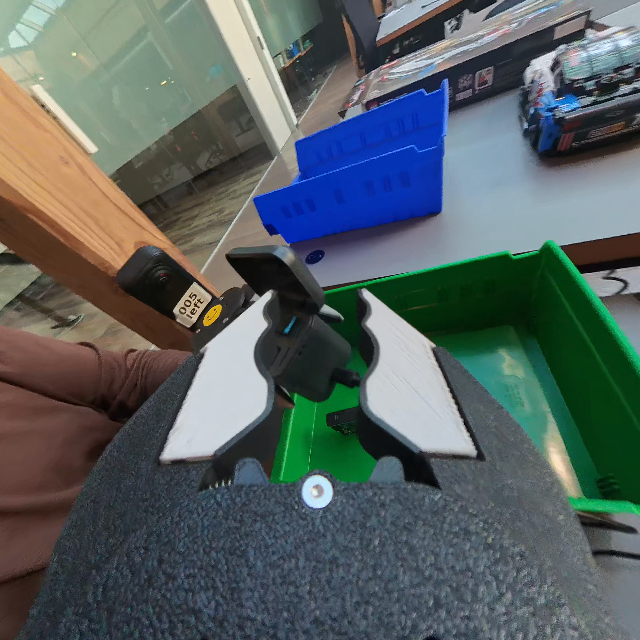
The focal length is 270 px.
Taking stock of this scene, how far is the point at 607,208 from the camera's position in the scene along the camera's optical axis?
278 mm

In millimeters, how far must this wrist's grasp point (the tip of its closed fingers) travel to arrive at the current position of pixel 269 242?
2289

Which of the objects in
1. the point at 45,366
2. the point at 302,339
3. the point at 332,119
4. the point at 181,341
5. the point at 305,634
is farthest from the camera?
the point at 332,119

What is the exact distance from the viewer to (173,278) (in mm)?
238

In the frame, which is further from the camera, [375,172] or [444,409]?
[375,172]

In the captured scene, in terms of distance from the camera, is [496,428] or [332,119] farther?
[332,119]

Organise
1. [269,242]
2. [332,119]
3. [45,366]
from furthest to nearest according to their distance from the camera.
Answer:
[332,119] > [269,242] > [45,366]

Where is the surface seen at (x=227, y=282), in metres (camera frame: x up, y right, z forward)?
(0.300, -0.740, 2.148)

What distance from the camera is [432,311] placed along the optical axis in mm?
325

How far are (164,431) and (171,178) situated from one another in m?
5.031

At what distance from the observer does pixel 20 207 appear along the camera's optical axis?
454 millimetres

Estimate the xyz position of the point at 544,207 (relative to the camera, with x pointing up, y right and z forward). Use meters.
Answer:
(0.131, 0.262, 0.313)

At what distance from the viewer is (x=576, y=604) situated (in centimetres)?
4.2

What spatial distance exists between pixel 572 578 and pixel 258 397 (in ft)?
0.229

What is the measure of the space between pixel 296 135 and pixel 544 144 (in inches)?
190.66

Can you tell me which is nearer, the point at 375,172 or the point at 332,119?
the point at 375,172

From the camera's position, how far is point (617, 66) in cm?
31.6

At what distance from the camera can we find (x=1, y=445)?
0.864 ft

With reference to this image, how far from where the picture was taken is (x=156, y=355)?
415 millimetres

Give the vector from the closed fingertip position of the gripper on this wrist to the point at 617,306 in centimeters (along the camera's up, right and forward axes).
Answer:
(0.0, 31.2, 12.9)

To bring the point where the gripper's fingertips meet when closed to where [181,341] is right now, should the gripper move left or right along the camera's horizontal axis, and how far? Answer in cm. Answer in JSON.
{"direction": "left", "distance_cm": 37.7}

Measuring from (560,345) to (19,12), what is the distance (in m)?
3.110

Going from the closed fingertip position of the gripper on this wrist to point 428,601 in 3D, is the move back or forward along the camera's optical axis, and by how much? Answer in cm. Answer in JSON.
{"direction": "back", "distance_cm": 11.4}

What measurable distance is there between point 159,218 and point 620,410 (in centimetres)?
534.8

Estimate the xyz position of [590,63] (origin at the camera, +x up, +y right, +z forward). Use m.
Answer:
(0.320, 0.336, 0.334)

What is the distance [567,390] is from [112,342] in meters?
2.978

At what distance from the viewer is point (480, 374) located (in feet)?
0.975
